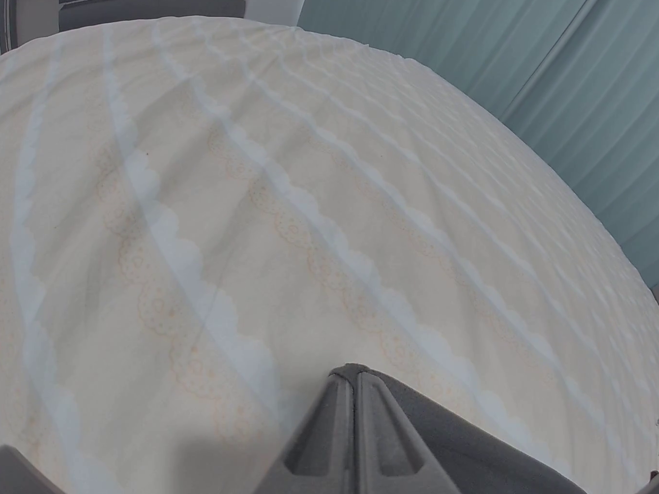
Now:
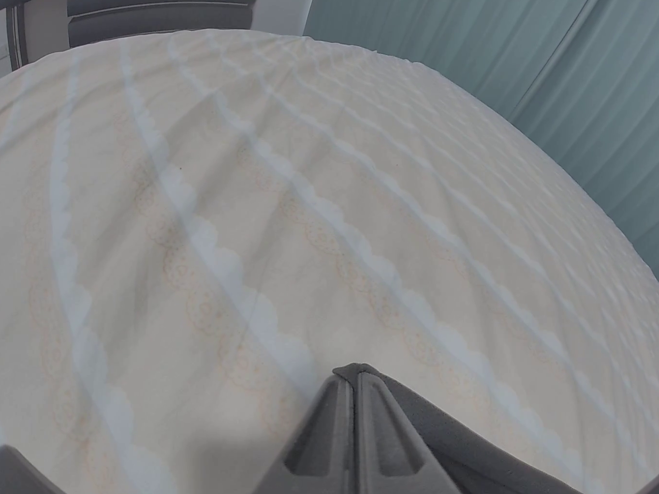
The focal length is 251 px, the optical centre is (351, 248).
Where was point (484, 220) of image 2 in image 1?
[472, 216]
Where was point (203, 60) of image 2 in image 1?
[186, 46]
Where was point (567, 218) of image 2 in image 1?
[557, 217]
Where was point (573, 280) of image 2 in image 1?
[563, 280]
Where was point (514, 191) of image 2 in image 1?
[503, 188]
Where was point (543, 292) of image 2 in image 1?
[532, 292]
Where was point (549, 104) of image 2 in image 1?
[540, 105]
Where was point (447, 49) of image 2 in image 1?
[441, 47]
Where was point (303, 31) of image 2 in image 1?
[295, 23]
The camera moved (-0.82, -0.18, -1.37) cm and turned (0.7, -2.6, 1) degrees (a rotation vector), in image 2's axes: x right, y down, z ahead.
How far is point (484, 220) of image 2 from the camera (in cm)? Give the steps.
Same point in image 1: (472, 216)
Lens distortion: too large to triangulate
Estimated depth ≈ 24.2 cm
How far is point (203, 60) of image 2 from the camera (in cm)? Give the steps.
Same point in image 1: (186, 46)
Lens distortion: too large to triangulate
Estimated depth ≈ 27.4 cm
